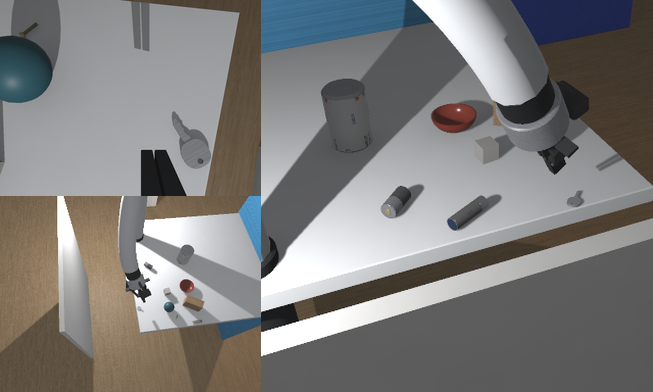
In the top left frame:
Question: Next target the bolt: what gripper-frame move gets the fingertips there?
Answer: 4.9 inches left; 3.3 inches up; 5.3 inches forward

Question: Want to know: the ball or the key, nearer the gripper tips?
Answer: the key

